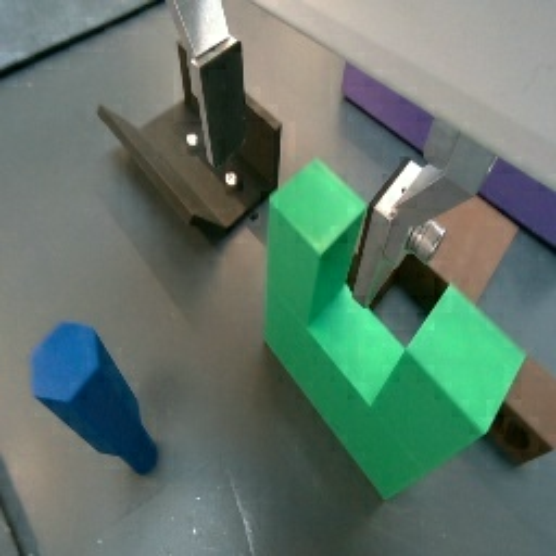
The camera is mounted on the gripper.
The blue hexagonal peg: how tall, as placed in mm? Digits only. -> 100
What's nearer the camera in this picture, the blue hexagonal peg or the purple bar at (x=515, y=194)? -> blue hexagonal peg
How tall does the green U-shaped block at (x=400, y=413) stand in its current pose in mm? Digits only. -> 100
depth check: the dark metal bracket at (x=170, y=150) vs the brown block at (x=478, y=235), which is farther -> dark metal bracket
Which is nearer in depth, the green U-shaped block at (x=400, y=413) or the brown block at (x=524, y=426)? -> green U-shaped block
